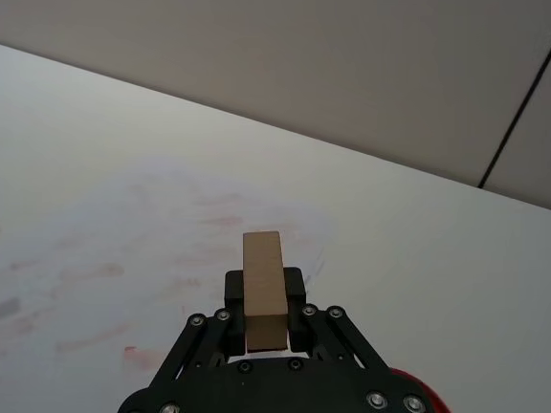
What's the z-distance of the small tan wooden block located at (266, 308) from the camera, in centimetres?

Roughly 15.6 centimetres.

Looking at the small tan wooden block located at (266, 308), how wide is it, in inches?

Best guess: 0.7 inches.

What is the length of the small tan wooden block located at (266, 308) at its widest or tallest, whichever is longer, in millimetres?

It comes to about 52 millimetres.

